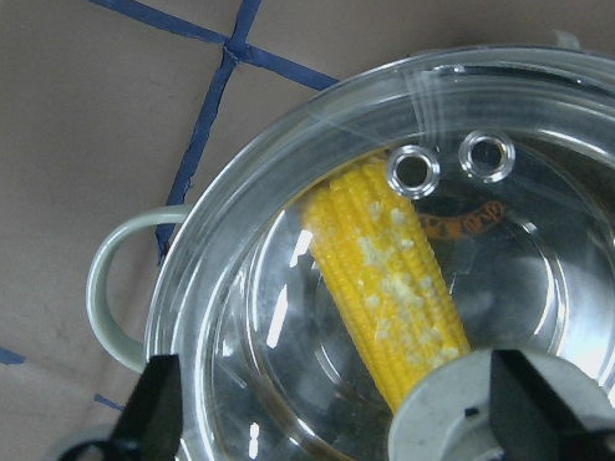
Prompt: wrist camera: gripper needs up or down to point at the corn at (371, 249)?
1) down
2) up
Response: 2

Prompt: how much left or right till im lined up with the corn at (371, 249)
1) right: 0.9 inches
2) left: 0.9 inches
Response: 1

Prompt: How far in front of the tool tip does the corn at (371, 249) sit along the gripper's axis, ignoring sideways offset?
1) 5.8 inches
2) 3.3 inches
Response: 2

